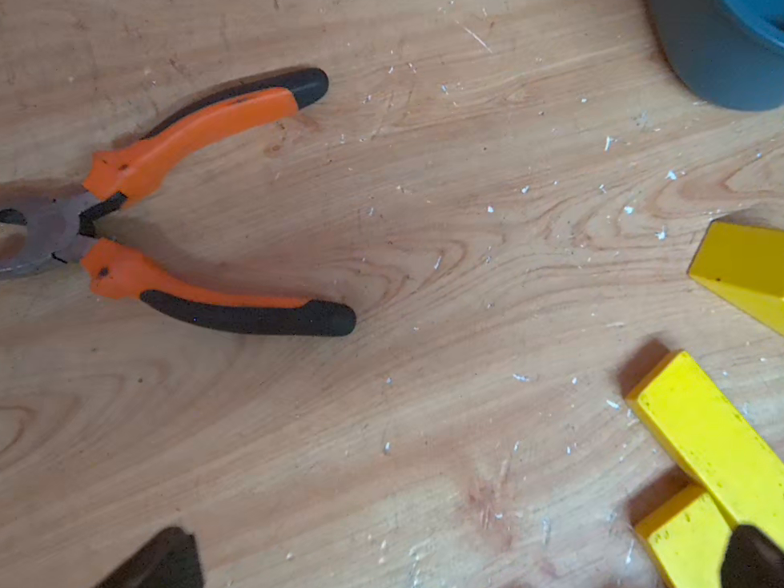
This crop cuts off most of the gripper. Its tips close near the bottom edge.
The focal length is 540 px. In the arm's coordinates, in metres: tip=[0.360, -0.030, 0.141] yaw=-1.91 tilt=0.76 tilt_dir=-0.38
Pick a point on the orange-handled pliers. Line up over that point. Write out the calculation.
Orange-handled pliers: at (126, 175)
Going straight down, the gripper lands at: (446, 479)
Offset right in the picture ≈ -0.131 m
Offset up in the picture ≈ 0.112 m
Picture right, in the arm's axes = (cos(yaw), sin(yaw)) = (cos(-1.91), sin(-1.91)) = (-0.333, -0.943)
Picture up, in the arm's axes = (-sin(yaw), cos(yaw)) = (0.943, -0.333)
Move = offset right * picture right + offset up * picture up = -0.131 * (-0.333, -0.943) + 0.112 * (0.943, -0.333) = (0.149, 0.086) m
Goal = tip + move = (0.360, -0.030) + (0.149, 0.086) = (0.509, 0.056) m
Length of the move = sqrt(0.149^2 + 0.086^2) = 0.172 m
Lined up to begin with (within 0.02 m)? 0.172 >= 0.02, so no
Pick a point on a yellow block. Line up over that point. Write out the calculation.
Yellow block: at (761, 268)
Going straight down, the gripper lands at: (446, 479)
Offset right in the picture ≈ 0.129 m
Offset up in the picture ≈ 0.075 m
Picture right, in the arm's axes = (cos(yaw), sin(yaw)) = (cos(-1.91), sin(-1.91)) = (-0.333, -0.943)
Picture up, in the arm's axes = (-sin(yaw), cos(yaw)) = (0.943, -0.333)
Move = offset right * picture right + offset up * picture up = 0.129 * (-0.333, -0.943) + 0.075 * (0.943, -0.333) = (0.028, -0.147) m
Goal = tip + move = (0.360, -0.030) + (0.028, -0.147) = (0.388, -0.177) m
Length of the move = sqrt(0.028^2 + (-0.147)^2) = 0.150 m
Lined up to begin with (within 0.02 m)? 0.150 >= 0.02, so no
